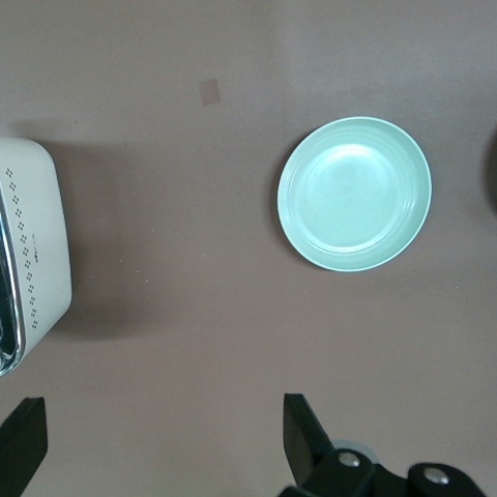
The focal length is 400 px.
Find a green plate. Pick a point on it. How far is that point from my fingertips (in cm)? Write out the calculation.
Where the fingertips would meet: at (167, 404), depth ≈ 16.4 cm
Green plate: at (353, 196), depth ≈ 53.3 cm
Ahead = object depth − fingertip depth = 53.3 − 16.4 = 36.9 cm
Right of the fingertips ≈ 22.5 cm
Down from the fingertips ≈ -13.8 cm
Total distance = √(ahead² + right² + down²) = √(36.9² + 22.5² + (-13.8)²) = 45.4 cm
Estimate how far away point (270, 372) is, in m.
0.595
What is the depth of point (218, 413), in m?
0.611
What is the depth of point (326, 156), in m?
0.522
